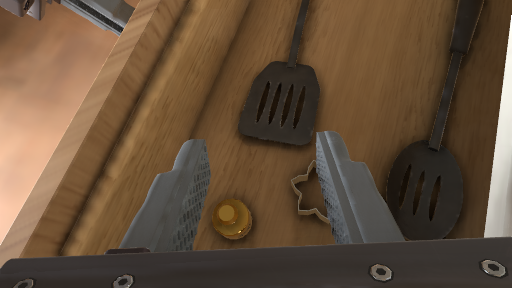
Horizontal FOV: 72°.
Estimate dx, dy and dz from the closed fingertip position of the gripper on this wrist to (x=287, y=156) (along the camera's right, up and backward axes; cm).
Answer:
(2.9, -0.8, -19.2)

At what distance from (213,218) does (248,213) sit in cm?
3.2

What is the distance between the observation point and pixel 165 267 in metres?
0.073

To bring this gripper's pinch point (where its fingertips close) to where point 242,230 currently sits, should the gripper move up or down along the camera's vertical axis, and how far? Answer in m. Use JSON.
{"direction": "down", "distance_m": 0.071}

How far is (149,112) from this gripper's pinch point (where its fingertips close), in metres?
0.159

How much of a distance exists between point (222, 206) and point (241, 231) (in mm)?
29

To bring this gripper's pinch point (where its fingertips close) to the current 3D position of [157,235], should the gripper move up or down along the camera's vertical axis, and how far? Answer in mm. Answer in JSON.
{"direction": "down", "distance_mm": 21}

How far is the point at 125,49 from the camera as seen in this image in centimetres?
27.1

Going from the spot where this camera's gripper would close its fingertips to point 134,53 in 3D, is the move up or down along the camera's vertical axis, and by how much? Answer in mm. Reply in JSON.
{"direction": "up", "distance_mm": 74}

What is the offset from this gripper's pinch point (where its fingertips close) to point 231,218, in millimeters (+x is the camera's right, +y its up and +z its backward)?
(-24, -58, -136)

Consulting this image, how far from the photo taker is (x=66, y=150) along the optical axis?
24.3cm

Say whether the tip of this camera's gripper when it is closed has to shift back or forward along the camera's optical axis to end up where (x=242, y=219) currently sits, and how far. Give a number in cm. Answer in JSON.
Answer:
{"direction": "forward", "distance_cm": 15.0}

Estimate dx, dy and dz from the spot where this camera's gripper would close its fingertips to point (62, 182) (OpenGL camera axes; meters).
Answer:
(-0.132, -0.021, -0.071)

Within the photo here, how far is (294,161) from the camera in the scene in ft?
1.159

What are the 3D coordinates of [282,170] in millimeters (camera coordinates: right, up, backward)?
(26, -26, -351)

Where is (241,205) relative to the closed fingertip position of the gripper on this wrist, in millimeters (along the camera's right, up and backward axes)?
(-16, -51, -155)

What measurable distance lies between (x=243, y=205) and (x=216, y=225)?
0.030m

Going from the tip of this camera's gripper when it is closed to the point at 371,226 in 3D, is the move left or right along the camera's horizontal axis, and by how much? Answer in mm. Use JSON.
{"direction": "right", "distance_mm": 29}

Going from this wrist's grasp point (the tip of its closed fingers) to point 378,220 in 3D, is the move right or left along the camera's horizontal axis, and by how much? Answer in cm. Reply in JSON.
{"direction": "right", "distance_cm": 3.2}

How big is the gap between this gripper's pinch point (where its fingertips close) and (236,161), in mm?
199
